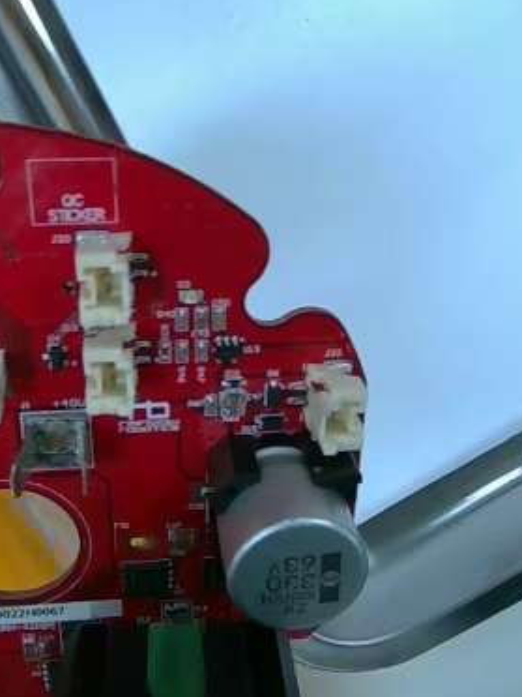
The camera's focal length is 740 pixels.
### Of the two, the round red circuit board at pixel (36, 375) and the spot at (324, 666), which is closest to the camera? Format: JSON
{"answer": "round red circuit board at pixel (36, 375)"}

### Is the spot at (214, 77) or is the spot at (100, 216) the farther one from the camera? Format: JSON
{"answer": "spot at (214, 77)"}

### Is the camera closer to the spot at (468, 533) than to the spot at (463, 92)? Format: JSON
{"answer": false}

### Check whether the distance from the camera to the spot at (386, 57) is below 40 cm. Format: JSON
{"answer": true}

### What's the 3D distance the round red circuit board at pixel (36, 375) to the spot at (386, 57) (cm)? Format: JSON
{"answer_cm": 14.3}

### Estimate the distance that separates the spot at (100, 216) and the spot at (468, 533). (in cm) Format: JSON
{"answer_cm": 18.1}

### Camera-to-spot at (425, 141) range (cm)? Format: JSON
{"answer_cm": 20.1}

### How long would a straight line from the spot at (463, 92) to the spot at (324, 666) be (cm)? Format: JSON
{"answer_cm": 16.2}

